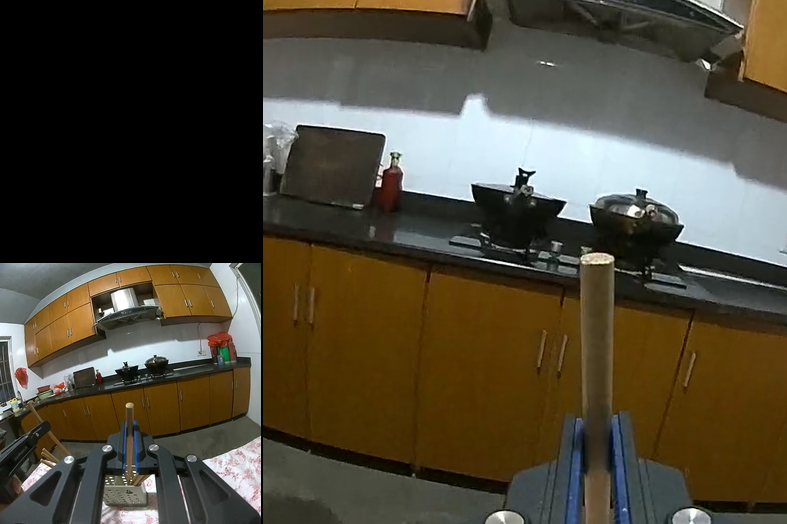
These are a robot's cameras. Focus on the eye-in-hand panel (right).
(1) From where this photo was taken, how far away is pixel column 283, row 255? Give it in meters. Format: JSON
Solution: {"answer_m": 1.35}
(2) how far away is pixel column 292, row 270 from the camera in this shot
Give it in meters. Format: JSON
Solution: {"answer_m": 1.36}
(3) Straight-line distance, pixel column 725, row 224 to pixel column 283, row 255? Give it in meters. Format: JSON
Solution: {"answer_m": 1.63}
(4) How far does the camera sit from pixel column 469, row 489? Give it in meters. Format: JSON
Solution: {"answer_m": 1.47}
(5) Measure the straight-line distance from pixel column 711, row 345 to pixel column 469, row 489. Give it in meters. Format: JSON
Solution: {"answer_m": 0.91}
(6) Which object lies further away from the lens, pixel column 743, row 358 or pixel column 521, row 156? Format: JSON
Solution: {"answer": "pixel column 521, row 156"}
